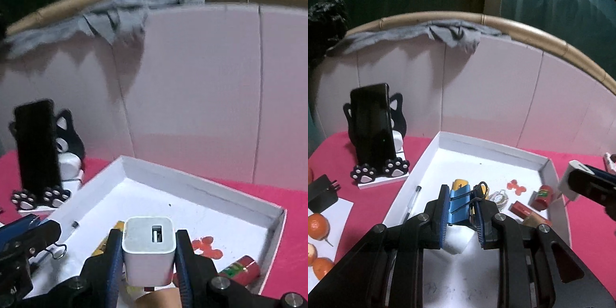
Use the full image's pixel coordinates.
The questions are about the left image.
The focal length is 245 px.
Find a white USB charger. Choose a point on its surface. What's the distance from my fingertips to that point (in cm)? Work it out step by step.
Where the fingertips would meet: pixel (150, 239), depth ≈ 12.9 cm
White USB charger: pixel (148, 250), depth ≈ 10.6 cm
Ahead = object depth − fingertip depth = 10.6 − 12.9 = -2.3 cm
Right of the fingertips ≈ -0.1 cm
Down from the fingertips ≈ -0.2 cm
Distance = √(ahead² + right² + down²) = √((-2.3)² + (-0.1)² + (-0.2)²) = 2.3 cm
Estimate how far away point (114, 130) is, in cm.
39.4
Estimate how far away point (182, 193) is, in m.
0.337
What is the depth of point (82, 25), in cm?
29.0
